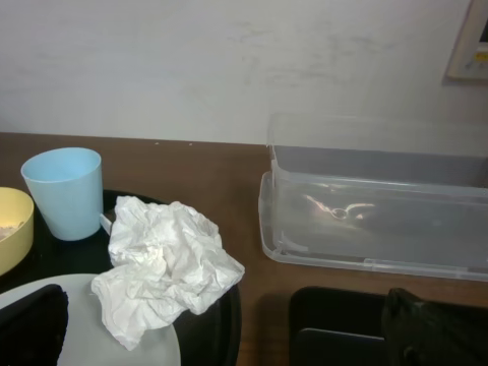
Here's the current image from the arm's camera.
1. Would swinging the camera right bring the light-blue cup closer to the middle of the image?
no
2. If someone accidentally deleted half the image and the light-blue cup vanished, which half went, right or left?
left
